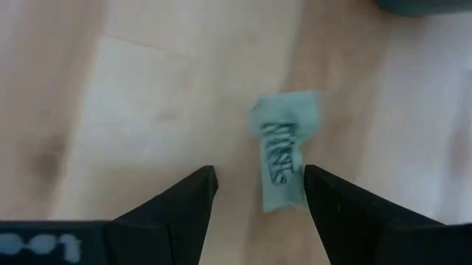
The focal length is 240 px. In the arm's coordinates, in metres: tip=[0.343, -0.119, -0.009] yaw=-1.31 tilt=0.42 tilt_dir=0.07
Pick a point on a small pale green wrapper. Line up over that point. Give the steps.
Small pale green wrapper: pixel (284, 150)
Going straight down, the gripper lands at: (259, 176)
Gap right in the picture ≈ 0.009 m
Gap up in the picture ≈ 0.011 m
Picture right, in the arm's axes = (cos(yaw), sin(yaw)) = (cos(-1.31), sin(-1.31)) = (0.258, -0.966)
Picture up, in the arm's axes = (-sin(yaw), cos(yaw)) = (0.966, 0.258)
Move = gap right · picture right + gap up · picture up = 0.009 · (0.258, -0.966) + 0.011 · (0.966, 0.258) = (0.013, -0.006) m
Target = tip + move = (0.343, -0.119) + (0.013, -0.006) = (0.356, -0.125) m
Length of the move = √(0.013² + (-0.006)²) = 0.014 m
Lined up already (within 0.02 m)? 0.014 < 0.02, so yes
